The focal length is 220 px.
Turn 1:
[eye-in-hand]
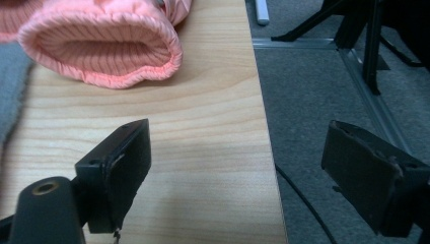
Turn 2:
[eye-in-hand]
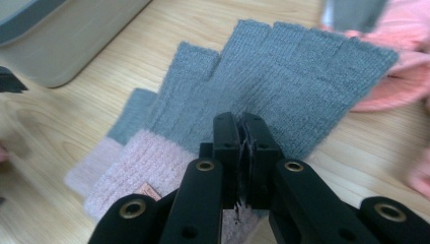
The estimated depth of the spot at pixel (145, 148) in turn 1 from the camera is 0.089 m.
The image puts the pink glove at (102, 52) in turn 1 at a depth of 0.144 m.
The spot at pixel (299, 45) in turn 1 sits 1.217 m from the camera.
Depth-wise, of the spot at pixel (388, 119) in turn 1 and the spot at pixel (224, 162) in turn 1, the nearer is the spot at pixel (224, 162) in turn 1.
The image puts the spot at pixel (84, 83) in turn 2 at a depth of 0.269 m.
